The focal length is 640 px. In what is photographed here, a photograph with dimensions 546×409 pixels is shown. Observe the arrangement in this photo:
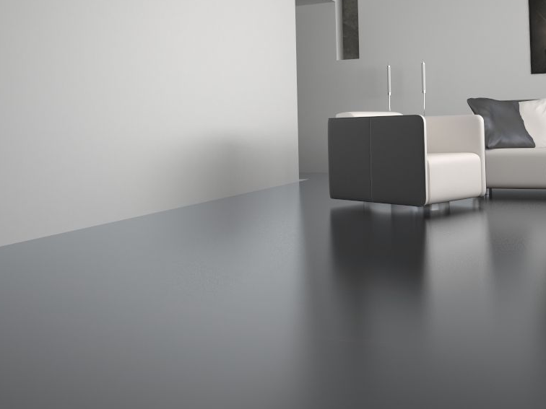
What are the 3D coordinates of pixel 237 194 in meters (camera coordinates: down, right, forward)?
(-0.10, -0.32, 5.80)

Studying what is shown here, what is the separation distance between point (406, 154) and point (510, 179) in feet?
4.56

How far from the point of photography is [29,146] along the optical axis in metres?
3.54

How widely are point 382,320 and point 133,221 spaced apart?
2605mm

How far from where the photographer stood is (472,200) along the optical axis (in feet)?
16.3

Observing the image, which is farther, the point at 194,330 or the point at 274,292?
the point at 274,292

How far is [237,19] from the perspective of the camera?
5661mm

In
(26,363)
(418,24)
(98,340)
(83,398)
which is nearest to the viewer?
(83,398)

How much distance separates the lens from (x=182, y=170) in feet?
16.2

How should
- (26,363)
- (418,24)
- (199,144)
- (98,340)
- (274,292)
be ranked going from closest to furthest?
(26,363) → (98,340) → (274,292) → (199,144) → (418,24)

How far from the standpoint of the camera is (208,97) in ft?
17.2

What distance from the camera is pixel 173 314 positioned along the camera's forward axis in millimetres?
2086

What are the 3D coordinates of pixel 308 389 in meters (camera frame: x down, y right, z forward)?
(0.40, 0.08, 1.48)

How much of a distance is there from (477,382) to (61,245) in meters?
2.46

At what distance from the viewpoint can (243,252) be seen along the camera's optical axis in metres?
3.09

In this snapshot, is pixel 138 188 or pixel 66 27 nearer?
pixel 66 27

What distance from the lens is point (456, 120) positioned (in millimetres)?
4745

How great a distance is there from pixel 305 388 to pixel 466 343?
1.67 feet

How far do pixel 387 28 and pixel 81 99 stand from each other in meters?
5.04

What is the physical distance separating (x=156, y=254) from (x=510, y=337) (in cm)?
178

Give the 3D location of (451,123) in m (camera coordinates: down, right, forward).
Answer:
(-0.61, 1.36, 4.79)

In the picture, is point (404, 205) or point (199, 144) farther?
point (199, 144)

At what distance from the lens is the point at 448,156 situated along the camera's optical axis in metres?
4.37
